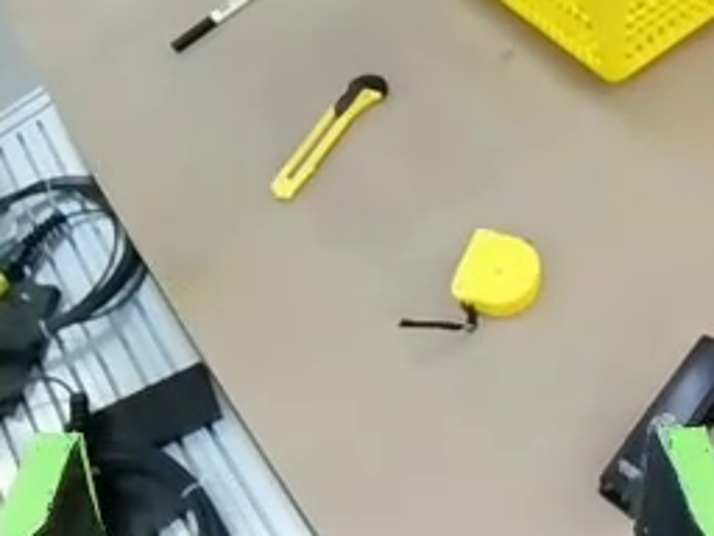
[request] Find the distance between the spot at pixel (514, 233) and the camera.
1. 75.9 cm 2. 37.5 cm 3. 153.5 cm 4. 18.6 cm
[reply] 1
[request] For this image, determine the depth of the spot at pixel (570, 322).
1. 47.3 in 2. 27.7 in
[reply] 2
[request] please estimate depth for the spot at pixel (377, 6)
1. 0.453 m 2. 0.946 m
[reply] 2
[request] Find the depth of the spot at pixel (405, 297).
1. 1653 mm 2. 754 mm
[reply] 2
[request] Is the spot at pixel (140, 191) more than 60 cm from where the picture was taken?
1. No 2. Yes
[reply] 2
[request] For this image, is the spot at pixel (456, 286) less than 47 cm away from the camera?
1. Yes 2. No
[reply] 2
